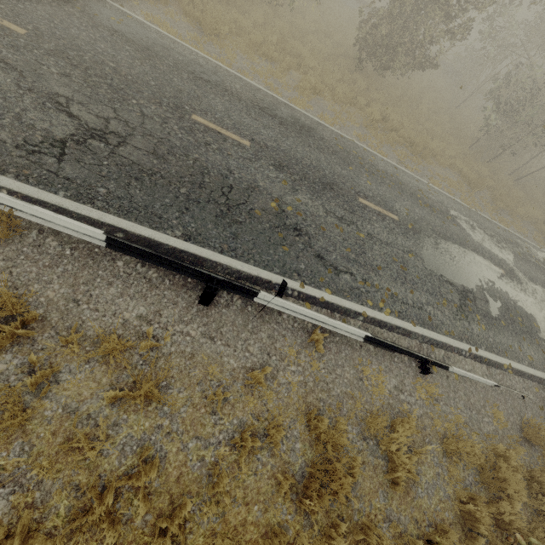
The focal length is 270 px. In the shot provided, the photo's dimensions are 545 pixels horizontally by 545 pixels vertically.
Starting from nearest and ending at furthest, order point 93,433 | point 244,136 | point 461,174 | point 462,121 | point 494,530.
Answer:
point 93,433 < point 494,530 < point 244,136 < point 461,174 < point 462,121

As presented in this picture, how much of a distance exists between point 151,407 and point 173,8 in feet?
42.2

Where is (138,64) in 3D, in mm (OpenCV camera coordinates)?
(-3311, -5140, 6727)

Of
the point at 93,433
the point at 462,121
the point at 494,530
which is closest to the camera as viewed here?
the point at 93,433

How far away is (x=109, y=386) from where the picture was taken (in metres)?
3.55

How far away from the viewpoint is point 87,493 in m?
3.03

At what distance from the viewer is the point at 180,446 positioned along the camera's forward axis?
356 centimetres

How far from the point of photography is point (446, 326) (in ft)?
22.9

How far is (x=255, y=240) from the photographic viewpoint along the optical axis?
5.61m

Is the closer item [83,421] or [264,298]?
[83,421]

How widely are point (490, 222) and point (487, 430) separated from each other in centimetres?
972

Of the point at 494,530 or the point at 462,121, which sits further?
the point at 462,121

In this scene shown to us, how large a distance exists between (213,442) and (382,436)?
9.33ft

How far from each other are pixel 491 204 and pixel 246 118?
1366 cm

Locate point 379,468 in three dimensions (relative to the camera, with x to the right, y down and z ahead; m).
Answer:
(1.79, 3.28, 4.55)

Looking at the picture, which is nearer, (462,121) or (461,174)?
(461,174)

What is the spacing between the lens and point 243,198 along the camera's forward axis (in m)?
5.99

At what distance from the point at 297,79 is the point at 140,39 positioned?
6.26m

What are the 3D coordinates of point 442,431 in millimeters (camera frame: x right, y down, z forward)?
(3426, 3203, 5496)

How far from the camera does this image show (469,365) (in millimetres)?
6809

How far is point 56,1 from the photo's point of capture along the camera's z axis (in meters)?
6.62

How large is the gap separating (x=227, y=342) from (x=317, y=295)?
6.99 ft

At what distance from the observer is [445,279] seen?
7930 mm
